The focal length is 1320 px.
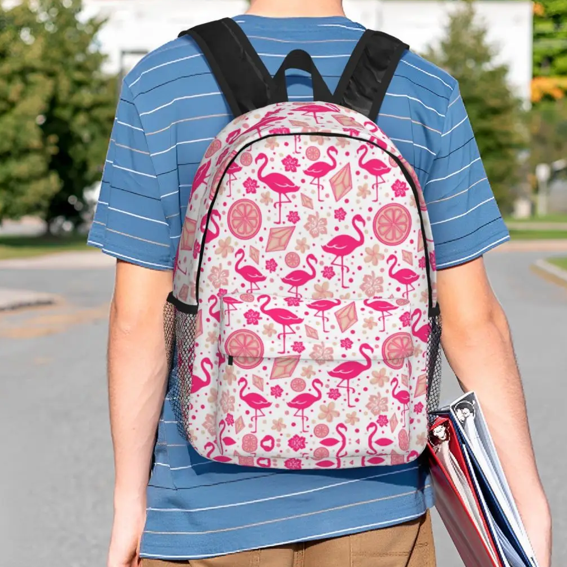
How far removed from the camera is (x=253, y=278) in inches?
74.2

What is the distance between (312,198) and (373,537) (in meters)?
0.56

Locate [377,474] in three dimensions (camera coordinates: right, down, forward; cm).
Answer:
(15, 30, 206)

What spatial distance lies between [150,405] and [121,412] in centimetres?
5

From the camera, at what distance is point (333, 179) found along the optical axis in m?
1.89

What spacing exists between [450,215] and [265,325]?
1.44 ft

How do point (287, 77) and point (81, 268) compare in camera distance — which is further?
point (81, 268)

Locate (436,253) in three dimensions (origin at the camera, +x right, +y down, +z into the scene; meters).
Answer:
(0.25, -0.05, 2.13)

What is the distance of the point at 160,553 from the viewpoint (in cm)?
206

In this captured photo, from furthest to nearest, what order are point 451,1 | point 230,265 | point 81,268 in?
point 451,1
point 81,268
point 230,265

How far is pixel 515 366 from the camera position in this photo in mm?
2211

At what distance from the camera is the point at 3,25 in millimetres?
35217

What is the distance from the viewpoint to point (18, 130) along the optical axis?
1364 inches

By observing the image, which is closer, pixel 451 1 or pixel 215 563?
pixel 215 563

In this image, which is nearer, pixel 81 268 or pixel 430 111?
pixel 430 111

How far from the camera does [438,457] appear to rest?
6.90 feet

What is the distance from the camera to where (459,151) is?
213cm

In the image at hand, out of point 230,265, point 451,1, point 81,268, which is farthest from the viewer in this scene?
point 451,1

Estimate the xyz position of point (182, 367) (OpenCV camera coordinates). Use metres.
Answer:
(-0.15, 0.13, 2.02)

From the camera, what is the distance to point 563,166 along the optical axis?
7022cm

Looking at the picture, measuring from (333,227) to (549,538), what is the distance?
2.28 feet

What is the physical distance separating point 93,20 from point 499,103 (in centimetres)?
1534

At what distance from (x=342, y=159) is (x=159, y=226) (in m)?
0.35
